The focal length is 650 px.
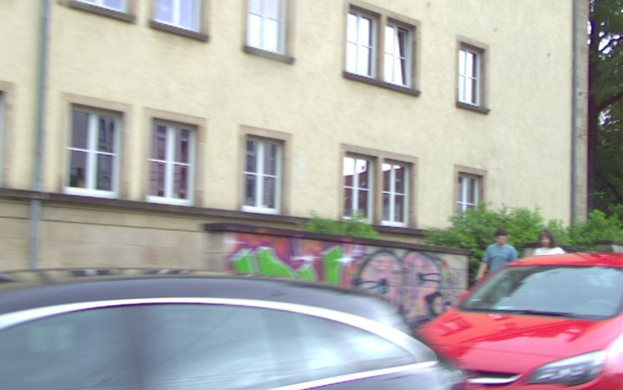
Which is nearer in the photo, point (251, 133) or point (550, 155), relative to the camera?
point (251, 133)

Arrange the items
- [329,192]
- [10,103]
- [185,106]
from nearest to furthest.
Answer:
[10,103] < [185,106] < [329,192]

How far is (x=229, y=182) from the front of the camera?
1504 centimetres

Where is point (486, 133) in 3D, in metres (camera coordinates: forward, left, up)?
(20.88, -5.32, 1.79)

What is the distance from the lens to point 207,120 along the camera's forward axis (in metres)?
14.8

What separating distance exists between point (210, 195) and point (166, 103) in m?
2.20

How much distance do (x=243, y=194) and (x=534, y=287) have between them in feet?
29.9

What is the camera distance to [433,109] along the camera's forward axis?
19.5 m

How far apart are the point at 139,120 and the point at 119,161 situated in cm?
97

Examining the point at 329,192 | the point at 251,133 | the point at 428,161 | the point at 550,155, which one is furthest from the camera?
the point at 550,155

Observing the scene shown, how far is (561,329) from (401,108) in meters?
14.2

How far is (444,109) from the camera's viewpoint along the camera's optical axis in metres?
19.8

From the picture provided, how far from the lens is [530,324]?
5.11 m

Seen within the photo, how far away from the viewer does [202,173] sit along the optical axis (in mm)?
14645

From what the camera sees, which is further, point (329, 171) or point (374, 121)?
point (374, 121)

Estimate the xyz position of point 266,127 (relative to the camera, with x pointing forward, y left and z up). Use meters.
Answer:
(15.80, 1.11, 1.55)

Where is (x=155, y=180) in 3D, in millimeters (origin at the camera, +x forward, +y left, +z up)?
(14574, 3549, 324)

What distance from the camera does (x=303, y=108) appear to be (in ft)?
54.3

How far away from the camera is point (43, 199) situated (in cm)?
1224

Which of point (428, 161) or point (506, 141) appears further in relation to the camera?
point (506, 141)

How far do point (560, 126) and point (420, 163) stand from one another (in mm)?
7047

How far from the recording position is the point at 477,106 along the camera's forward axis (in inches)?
814

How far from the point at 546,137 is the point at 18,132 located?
56.3ft
